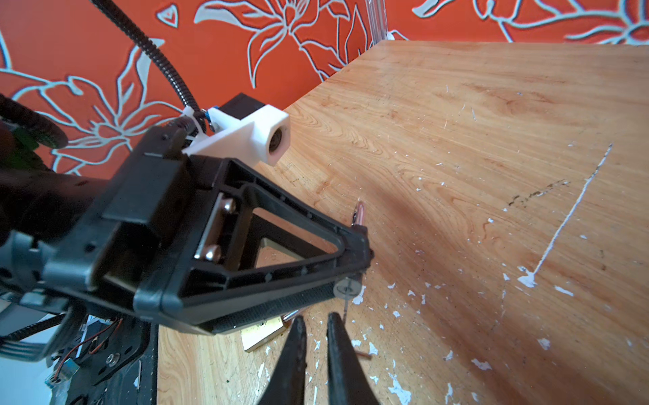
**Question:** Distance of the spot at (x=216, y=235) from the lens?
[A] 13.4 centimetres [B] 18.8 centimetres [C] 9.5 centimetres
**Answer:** [C]

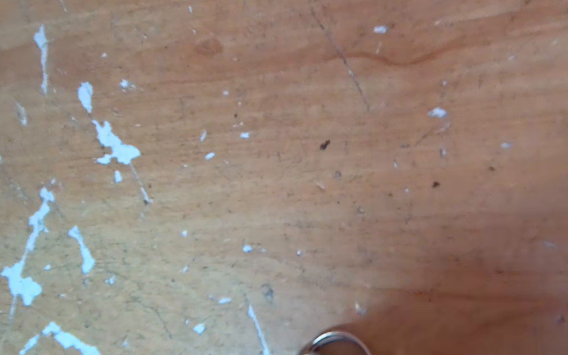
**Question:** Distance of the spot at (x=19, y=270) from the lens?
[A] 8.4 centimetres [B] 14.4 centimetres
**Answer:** [B]

